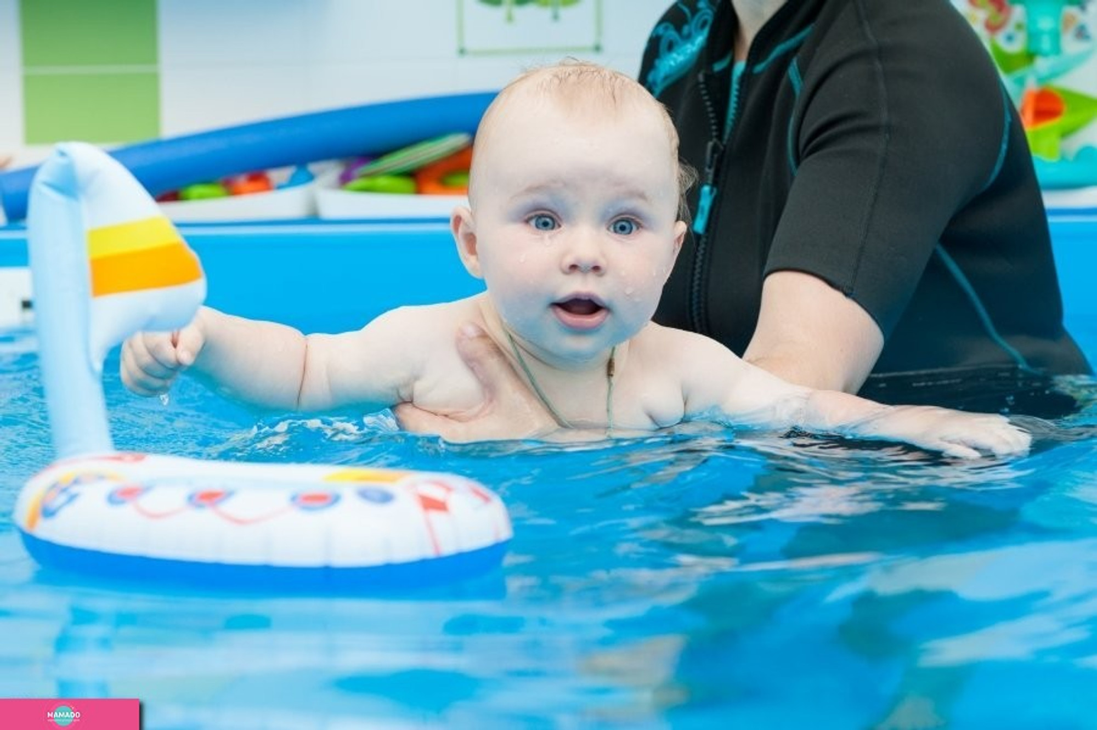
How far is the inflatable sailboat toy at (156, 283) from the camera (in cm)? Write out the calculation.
Opposite edges: (40, 167), (493, 566)
True size: about 39.2 cm
Apparent size = sqrt((493 - 40)^2 + (566 - 167)^2) = 604 px
Focal length: about 1580 px
Distance = focal length * true size / apparent size = 1580 * 39.2 / 604 = 102.5 cm
